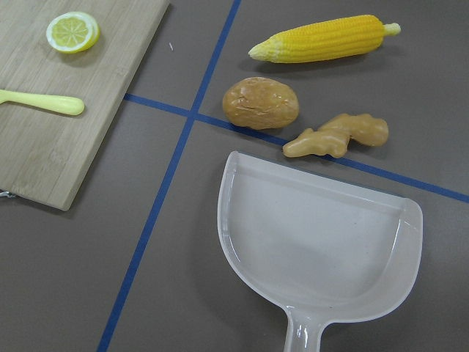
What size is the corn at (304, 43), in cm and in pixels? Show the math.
Actual span ≈ 21.4 cm
Edge pixels: (248, 54), (399, 27)
Span in pixels = √((399 − 248)² + (54 − 27)²) = 153 px
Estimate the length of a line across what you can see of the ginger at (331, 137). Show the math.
Actual span ≈ 13.3 cm
Edge pixels: (283, 152), (386, 122)
Span in pixels = √((386 − 283)² + (152 − 122)²) = 107 px
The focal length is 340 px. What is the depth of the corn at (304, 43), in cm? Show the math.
Distance from the camera = focal length × actual span ÷ span in pixels = 340 × 21.4 ÷ 153 = 47.6 cm
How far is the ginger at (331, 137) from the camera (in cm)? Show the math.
Distance from the camera = focal length × actual span ÷ span in pixels = 340 × 13.3 ÷ 107 = 42.3 cm
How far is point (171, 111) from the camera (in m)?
0.445
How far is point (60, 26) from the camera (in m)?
0.433
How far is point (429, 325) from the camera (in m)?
0.379
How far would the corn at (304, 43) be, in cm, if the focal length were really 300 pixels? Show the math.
Distance from the camera = focal length × actual span ÷ span in pixels = 300 × 21.4 ÷ 153 = 42.0 cm
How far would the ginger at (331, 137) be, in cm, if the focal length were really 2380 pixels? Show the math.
Distance from the camera = focal length × actual span ÷ span in pixels = 2380 × 13.3 ÷ 107 = 295.8 cm
